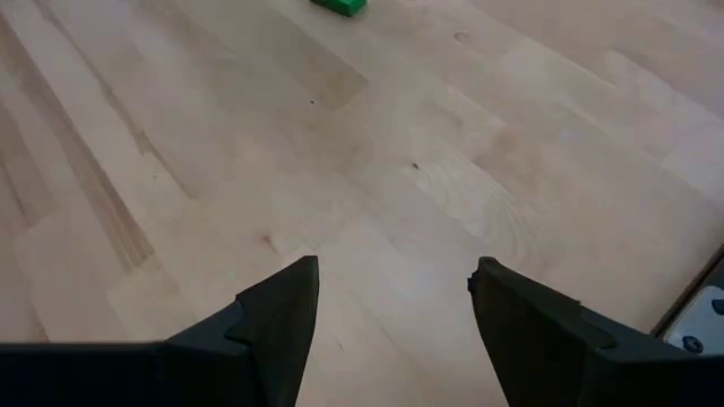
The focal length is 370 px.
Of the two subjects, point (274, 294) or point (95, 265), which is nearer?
point (274, 294)

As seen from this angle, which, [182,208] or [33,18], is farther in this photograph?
[33,18]

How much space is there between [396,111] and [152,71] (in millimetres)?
263

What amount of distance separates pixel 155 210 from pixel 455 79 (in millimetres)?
286

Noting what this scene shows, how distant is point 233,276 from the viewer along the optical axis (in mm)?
276

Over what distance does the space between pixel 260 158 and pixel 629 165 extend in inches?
11.68

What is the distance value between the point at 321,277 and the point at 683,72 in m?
0.348

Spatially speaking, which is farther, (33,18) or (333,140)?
(33,18)

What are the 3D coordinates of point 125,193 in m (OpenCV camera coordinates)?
(-0.210, -0.011, 0.318)

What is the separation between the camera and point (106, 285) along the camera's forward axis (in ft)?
0.929

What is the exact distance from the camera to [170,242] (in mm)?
293

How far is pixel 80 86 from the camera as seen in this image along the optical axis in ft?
1.254

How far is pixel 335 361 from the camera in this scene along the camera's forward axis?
0.243m

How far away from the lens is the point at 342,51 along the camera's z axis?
1.189 ft

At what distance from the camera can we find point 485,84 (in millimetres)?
326

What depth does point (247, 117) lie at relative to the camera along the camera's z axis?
1.114 feet

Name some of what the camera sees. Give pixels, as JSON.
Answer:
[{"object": "green block", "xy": [339, 7]}]

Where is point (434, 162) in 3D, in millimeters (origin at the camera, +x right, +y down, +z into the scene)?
(57, -36, 298)
